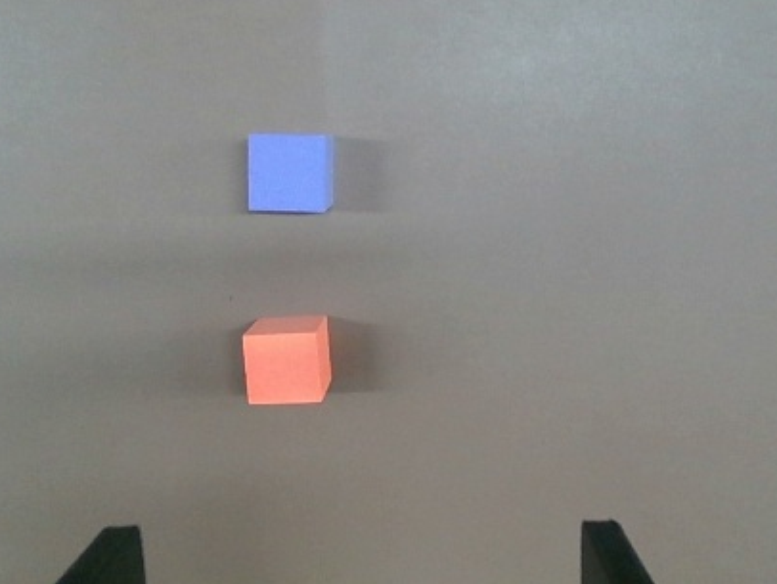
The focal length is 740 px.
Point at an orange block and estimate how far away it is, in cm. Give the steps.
Location: (286, 349)
Opposite edges: (244, 359), (330, 359)
Apparent size = 330 - 244 = 86 px
Actual size: about 7.1 cm
Distance from the camera = focal length * actual size / apparent size = 740 * 7.1 / 86 = 61.1 cm
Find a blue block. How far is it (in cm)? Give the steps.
Location: (289, 167)
Opposite edges: (249, 173), (332, 173)
Apparent size = 332 - 249 = 83 px
Actual size: about 6.5 cm
Distance from the camera = focal length * actual size / apparent size = 740 * 6.5 / 83 = 58.0 cm
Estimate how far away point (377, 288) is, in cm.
66.2
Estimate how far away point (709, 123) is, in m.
0.625
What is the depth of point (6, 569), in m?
0.728
